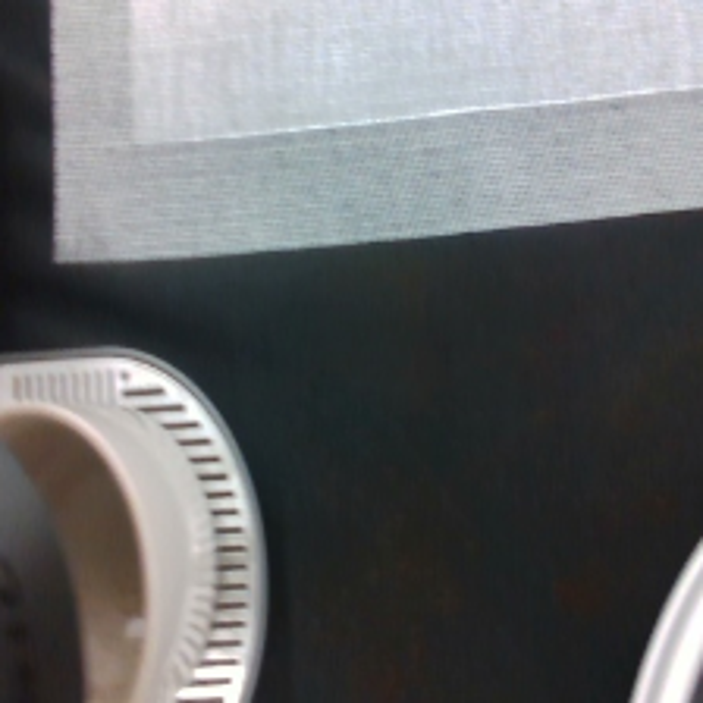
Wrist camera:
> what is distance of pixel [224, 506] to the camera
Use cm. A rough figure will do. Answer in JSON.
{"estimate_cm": 36}
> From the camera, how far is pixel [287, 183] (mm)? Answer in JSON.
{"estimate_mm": 400}
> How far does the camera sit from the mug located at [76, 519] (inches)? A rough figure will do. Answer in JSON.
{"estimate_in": 14}
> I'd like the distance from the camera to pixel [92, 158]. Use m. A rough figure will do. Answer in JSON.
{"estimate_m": 0.40}
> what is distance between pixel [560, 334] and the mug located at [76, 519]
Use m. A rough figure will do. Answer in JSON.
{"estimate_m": 0.24}
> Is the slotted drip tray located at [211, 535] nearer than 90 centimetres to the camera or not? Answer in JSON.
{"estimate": true}
